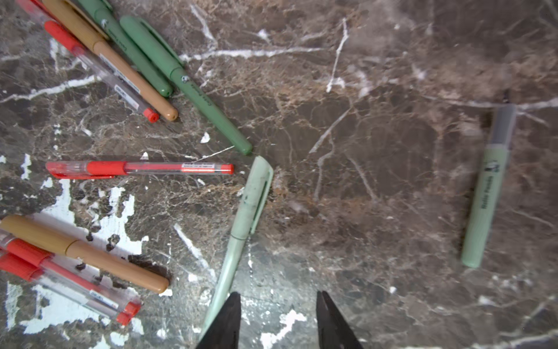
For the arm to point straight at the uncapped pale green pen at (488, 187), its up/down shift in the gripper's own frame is nineteen millimetres up.
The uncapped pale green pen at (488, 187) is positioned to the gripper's right.
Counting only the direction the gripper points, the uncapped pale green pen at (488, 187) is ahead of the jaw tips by fifty-eight millimetres.
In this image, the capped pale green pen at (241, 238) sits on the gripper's left.
